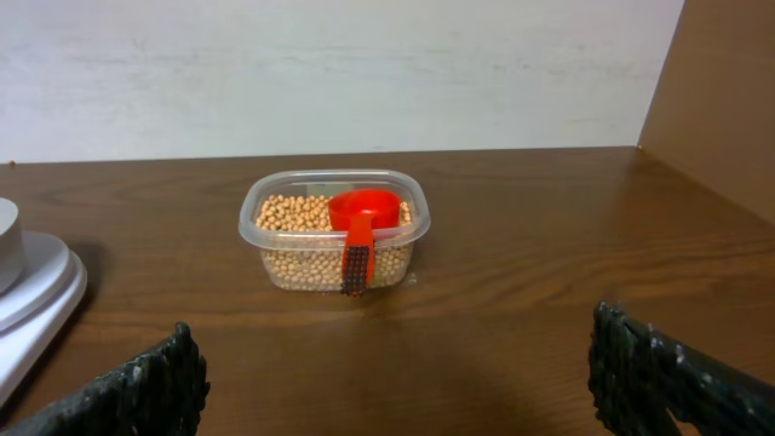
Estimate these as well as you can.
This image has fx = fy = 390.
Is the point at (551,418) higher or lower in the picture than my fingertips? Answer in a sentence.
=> The point at (551,418) is lower in the picture.
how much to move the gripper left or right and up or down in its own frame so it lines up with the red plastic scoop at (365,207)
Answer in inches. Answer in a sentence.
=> Shift 0.8 inches to the left and 3.0 inches down.
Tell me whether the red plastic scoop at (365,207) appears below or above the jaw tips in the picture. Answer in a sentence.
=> In the picture, the red plastic scoop at (365,207) is above the jaw tips.
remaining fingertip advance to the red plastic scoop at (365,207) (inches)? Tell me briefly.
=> Roughly 10.5 inches.
